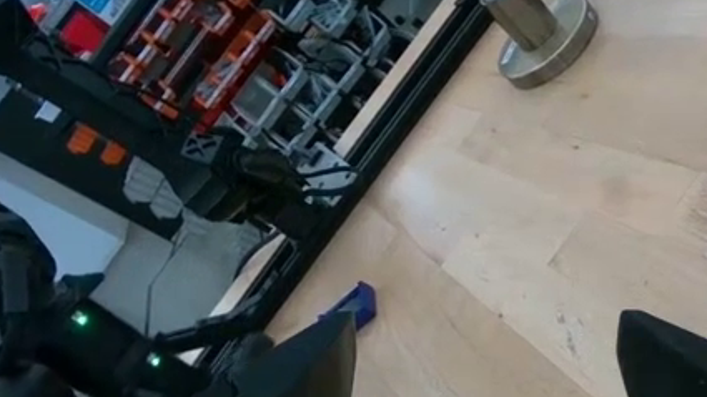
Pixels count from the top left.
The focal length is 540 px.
How deep is the small blue block relative to the fingertips, in the gripper's pointing direction (inches)? 13.4 in
I'm aiming for the small blue block: left or right from here? left
